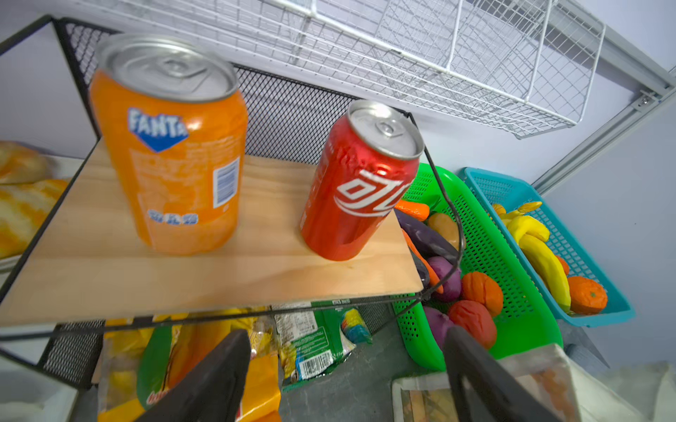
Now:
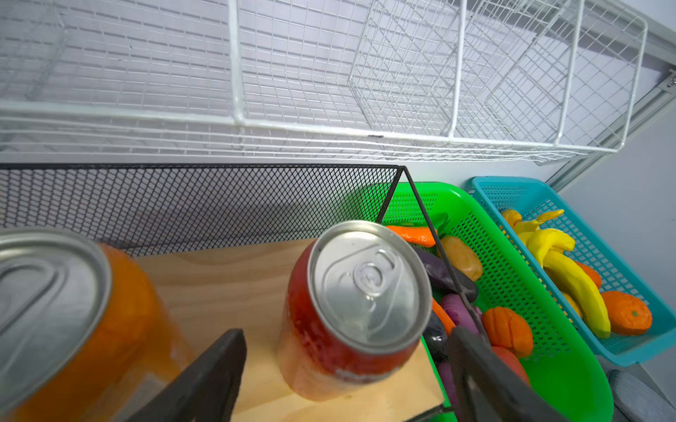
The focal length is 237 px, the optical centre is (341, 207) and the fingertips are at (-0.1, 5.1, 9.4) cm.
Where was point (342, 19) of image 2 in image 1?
out of view
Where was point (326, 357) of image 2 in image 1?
[357, 164]
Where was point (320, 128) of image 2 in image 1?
[360, 33]
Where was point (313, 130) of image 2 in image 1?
[355, 34]
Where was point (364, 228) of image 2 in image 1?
[382, 109]
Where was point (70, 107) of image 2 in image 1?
out of view
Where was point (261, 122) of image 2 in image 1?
[325, 18]
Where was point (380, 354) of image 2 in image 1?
[391, 158]
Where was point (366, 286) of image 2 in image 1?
[385, 129]
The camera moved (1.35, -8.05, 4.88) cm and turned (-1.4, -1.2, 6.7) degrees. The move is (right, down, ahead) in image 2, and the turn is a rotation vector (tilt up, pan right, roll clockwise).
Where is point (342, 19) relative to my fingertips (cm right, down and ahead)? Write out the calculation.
Same point in image 1: out of view, so can't triangulate
Depth ≈ 22.2 cm
Right of the camera ≈ 0.1 cm
Down from the camera ≈ -16.5 cm
From the fingertips = (right, down, depth) − fingertips = (0.1, -16.5, 22.2) − (-0.1, 5.1, 9.4) = (0.2, -21.6, 12.8) cm
Would the fingertips close on that exact spot? no
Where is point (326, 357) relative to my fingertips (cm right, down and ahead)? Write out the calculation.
Same point in image 1: (357, 164)
Lens distortion: small
Corrected for the turn = (357, 164) rotated by (1.4, 1.2, -6.7) degrees = (357, 156)
Disparity in y = 156 − 357 = -201 px
Pixels from centre = 156 − 207 = -51 px
Depth = (focal length × move down − pixels from centre × move ahead) ÷ disparity = (237 × (-8.05) − (-51) × 4.88) ÷ (-201) = (-1907.85 − (-248.88)) ÷ (-201) = -1658.97 ÷ (-201) = 8.3 cm
Right of the camera ≈ -0.5 cm
Down from the camera ≈ 4.9 cm
From the fingertips = (right, down, depth) − fingertips = (-0.5, 4.9, 8.3) − (-0.1, 5.1, 9.4) = (-0.4, -0.2, -1.1) cm
Would the fingertips close on that exact spot? yes
